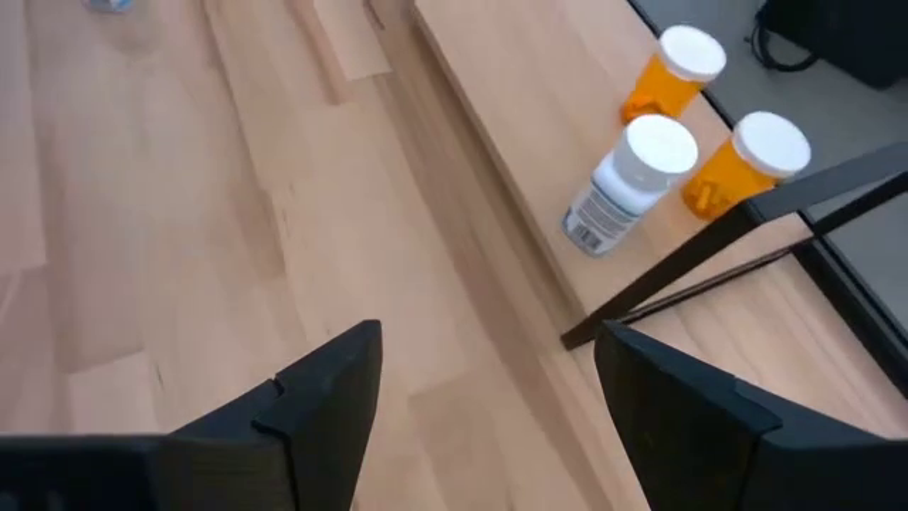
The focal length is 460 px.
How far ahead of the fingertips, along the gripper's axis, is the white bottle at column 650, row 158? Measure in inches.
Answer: 5.6 in ahead.
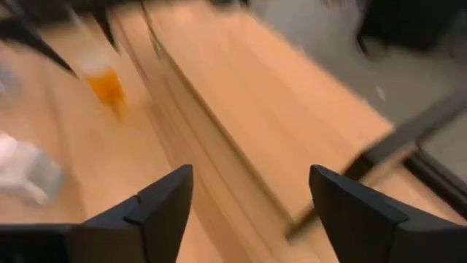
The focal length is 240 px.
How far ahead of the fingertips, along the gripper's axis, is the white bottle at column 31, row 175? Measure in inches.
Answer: 4.8 in ahead.
